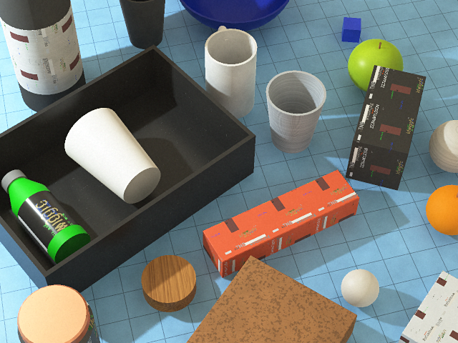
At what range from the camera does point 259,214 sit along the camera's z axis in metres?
0.992

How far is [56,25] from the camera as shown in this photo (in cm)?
101.4

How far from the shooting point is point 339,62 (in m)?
1.190

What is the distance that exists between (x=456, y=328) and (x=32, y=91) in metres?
0.599

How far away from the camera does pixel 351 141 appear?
1.106 meters

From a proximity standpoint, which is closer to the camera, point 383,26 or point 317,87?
point 317,87

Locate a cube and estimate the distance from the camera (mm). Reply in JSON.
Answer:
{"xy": [351, 29], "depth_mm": 1195}

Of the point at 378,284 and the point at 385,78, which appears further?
the point at 385,78

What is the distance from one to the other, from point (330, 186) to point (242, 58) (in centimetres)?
22.0

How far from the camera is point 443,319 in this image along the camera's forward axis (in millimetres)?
924

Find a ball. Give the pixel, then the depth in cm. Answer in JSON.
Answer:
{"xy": [360, 288], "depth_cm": 93.2}

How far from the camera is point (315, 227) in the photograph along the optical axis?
3.305 feet

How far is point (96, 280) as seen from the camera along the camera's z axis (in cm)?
97.8

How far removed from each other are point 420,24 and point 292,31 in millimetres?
189

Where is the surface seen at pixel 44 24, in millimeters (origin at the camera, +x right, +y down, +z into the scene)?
(-219, -174, 1001)

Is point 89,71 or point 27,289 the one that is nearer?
point 27,289

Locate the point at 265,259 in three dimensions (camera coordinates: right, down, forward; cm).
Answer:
(4.3, 10.5, 99.9)

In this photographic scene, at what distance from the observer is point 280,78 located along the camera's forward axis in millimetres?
1058

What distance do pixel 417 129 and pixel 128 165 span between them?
0.393 m
